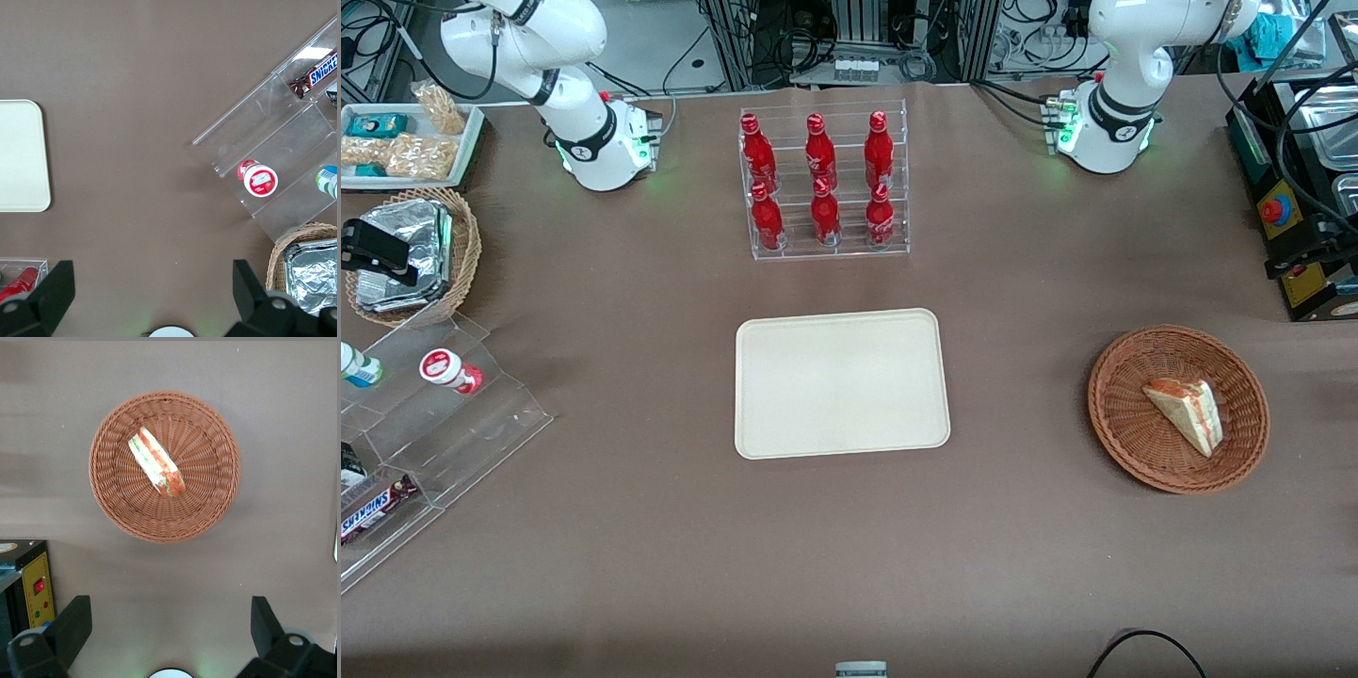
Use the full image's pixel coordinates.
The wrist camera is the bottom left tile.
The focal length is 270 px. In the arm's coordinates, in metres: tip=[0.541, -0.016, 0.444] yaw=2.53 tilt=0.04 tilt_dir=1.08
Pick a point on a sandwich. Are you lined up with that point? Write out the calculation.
Sandwich: at (156, 462)
Going straight down, the gripper lands at: (185, 495)
Gap right in the image ≈ -0.048 m
Gap up in the image ≈ 0.074 m
Image right, in the arm's axes = (cos(yaw), sin(yaw)) = (cos(2.53), sin(2.53)) = (-0.819, 0.574)
Image up, in the arm's axes = (-sin(yaw), cos(yaw)) = (-0.574, -0.819)
Move = gap right × image right + gap up × image up = -0.048 × (-0.819, 0.574) + 0.074 × (-0.574, -0.819) = (-0.003, -0.088) m
Target = tip + move = (0.541, -0.016) + (-0.003, -0.088) = (0.538, -0.104) m
Distance to move = √((-0.003)² + (-0.088)²) = 0.088 m
Lined up (within 0.02 m)? 0.088 ≥ 0.02, so no
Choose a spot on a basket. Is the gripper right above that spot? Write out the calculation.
Basket: at (118, 509)
Going straight down, the gripper lands at: (185, 495)
Gap right in the image ≈ -0.138 m
Gap up in the image ≈ -0.023 m
Image right, in the arm's axes = (cos(yaw), sin(yaw)) = (cos(2.53), sin(2.53)) = (-0.819, 0.574)
Image up, in the arm's axes = (-sin(yaw), cos(yaw)) = (-0.574, -0.819)
Move = gap right × image right + gap up × image up = -0.138 × (-0.819, 0.574) + (-0.023) × (-0.574, -0.819) = (0.126, -0.060) m
Target = tip + move = (0.541, -0.016) + (0.126, -0.060) = (0.667, -0.076) m
Distance to move = √(0.126² + (-0.060)²) = 0.140 m
Lined up (within 0.02 m)? 0.140 ≥ 0.02, so no
